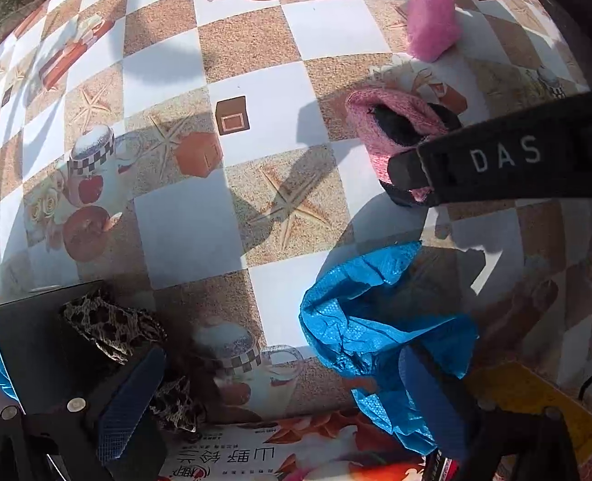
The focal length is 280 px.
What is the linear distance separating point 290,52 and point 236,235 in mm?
128

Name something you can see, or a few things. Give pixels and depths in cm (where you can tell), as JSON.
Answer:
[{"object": "leopard-print cloth", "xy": [114, 327], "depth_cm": 10.2}, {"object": "crumpled blue cover", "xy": [380, 327], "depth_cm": 12.1}, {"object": "checked tablecloth", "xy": [197, 236], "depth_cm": 16.0}, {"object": "black box", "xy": [37, 340]}]

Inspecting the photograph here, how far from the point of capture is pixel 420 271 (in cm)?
15.9

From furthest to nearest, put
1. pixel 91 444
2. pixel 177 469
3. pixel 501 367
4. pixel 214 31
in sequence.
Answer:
pixel 214 31 > pixel 501 367 > pixel 177 469 > pixel 91 444

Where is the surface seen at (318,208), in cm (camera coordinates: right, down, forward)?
(1.3, -1.9, 16.0)

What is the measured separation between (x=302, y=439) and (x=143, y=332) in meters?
0.11

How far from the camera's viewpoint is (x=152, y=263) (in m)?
0.16

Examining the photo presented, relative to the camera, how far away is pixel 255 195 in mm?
160

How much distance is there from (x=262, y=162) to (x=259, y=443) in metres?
0.17

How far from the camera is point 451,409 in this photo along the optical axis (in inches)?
2.44

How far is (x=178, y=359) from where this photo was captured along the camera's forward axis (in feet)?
0.53

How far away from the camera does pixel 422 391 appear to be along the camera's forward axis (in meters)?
0.08

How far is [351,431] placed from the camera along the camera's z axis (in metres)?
0.13

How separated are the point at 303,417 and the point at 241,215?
0.13 metres

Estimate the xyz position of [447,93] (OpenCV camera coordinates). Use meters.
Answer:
(0.108, -0.106, 0.158)

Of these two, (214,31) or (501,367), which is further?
(214,31)

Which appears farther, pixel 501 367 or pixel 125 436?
pixel 501 367

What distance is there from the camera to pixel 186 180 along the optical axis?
0.524 ft
